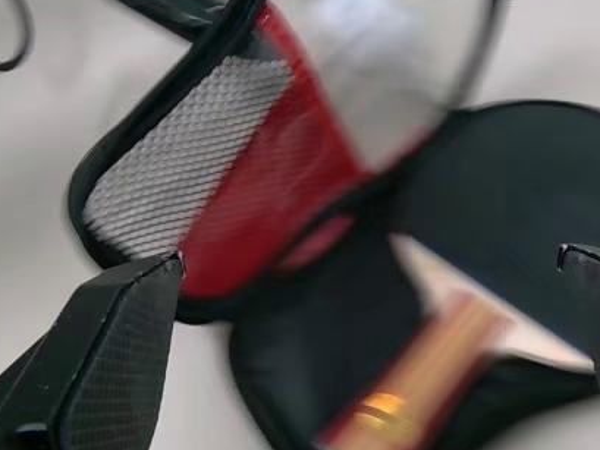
Relative to the camera, pixel column 341, row 137 is deeper than pixel column 599, row 299 by 20.9 cm.
The distance from the camera to pixel column 393, row 285 is 29.0 cm.
The estimated depth of pixel column 288, row 447 from the camera is 25.2 cm.
Out of pixel column 104, row 364 and pixel column 244, row 318, closest to the camera is pixel column 104, row 364.
Pixel column 555, row 106 lies at roughly 35.6 cm from the camera.
Pixel column 599, row 299 and pixel column 393, row 285 sit about 19.7 cm from each other.
